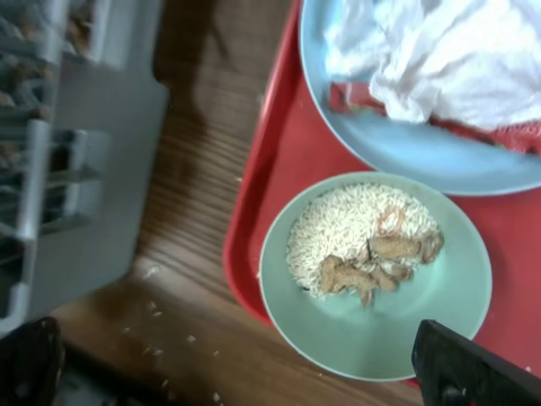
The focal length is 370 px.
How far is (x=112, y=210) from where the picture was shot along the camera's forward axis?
0.240m

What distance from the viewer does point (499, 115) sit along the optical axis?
204 millimetres

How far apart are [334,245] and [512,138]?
0.113 meters

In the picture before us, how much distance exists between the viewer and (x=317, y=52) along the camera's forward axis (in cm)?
22.2

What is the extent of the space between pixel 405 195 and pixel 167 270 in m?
0.184

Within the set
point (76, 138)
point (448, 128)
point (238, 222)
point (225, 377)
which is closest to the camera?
point (76, 138)

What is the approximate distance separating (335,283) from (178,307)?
130mm

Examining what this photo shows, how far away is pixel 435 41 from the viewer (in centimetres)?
20.3

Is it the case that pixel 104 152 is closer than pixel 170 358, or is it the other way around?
pixel 104 152

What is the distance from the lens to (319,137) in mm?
246

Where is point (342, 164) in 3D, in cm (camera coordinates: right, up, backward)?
(4.6, 2.6, -24.6)

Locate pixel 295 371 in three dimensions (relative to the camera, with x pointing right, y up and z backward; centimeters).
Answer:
(1.9, -12.7, -27.8)

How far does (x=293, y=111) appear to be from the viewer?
0.247 meters

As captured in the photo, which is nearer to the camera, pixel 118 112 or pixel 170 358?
pixel 118 112

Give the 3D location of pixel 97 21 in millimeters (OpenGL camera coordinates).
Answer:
(-91, 95, -183)

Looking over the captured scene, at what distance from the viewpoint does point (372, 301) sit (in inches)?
9.91

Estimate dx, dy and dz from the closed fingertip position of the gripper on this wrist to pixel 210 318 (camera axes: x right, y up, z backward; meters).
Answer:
(-0.039, -0.057, -0.193)

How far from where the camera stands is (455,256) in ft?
0.750

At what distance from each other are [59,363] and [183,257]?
0.637 feet

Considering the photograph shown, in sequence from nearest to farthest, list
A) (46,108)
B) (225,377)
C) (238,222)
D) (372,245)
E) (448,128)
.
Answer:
(46,108) < (448,128) < (372,245) < (238,222) < (225,377)

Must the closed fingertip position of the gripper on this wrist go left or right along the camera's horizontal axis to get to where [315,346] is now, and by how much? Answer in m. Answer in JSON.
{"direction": "right", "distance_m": 0.037}

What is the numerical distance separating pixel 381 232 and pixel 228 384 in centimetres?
17.5

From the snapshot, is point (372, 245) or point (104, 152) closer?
point (104, 152)

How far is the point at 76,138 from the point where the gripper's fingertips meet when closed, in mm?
153

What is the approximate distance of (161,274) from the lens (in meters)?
0.291

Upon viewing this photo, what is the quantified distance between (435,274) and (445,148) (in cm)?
8.0

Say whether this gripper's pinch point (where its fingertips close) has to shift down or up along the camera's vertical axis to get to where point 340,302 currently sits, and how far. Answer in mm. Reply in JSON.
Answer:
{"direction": "down", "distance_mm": 34}
